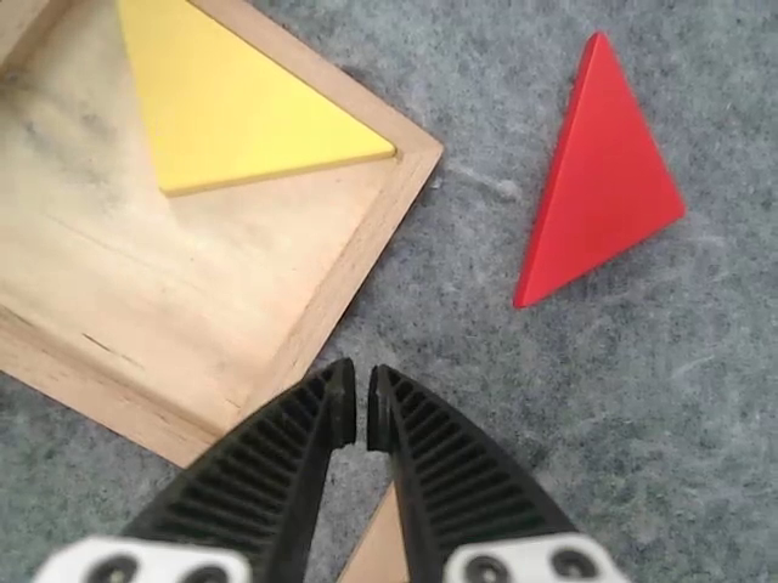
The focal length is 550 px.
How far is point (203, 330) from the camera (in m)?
0.16
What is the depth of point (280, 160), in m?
0.16
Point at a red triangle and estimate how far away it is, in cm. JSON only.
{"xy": [602, 184], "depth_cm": 18.4}
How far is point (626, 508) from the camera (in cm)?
19.0
